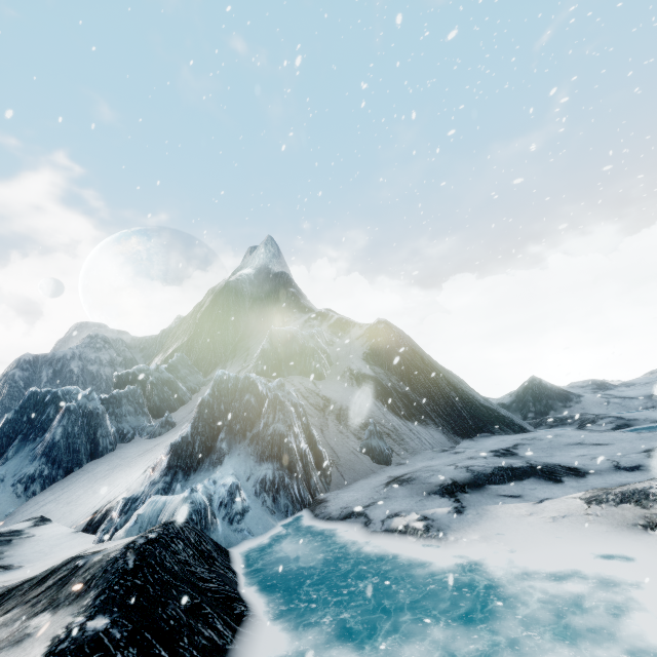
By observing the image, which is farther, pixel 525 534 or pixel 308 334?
pixel 308 334

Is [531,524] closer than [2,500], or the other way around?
[531,524]

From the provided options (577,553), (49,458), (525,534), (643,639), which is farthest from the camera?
(49,458)

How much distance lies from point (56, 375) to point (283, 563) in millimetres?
69478

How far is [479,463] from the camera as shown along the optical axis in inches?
443

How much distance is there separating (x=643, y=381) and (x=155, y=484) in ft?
258

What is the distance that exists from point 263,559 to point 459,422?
16.4 m

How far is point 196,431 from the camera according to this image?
13984 mm

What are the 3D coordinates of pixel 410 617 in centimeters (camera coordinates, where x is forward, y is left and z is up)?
(513, -127, -451)

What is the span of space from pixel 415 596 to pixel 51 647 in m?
5.17

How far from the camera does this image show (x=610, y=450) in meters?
12.6

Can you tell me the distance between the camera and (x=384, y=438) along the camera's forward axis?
55.8ft

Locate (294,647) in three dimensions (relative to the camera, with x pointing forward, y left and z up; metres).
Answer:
(4.77, 0.50, -4.63)

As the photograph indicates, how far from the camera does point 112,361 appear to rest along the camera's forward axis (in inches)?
2554

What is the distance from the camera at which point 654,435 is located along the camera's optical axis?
13.1 meters

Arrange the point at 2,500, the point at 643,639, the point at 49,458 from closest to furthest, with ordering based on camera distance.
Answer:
1. the point at 643,639
2. the point at 2,500
3. the point at 49,458

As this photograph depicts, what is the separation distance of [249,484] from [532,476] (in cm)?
911

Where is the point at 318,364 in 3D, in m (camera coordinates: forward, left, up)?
(23.28, 0.69, -2.58)

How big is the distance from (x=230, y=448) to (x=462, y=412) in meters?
15.7

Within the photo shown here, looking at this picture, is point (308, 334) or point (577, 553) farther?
point (308, 334)

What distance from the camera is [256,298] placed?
43.8 meters

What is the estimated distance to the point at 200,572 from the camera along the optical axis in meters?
6.13

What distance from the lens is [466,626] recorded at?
473 cm
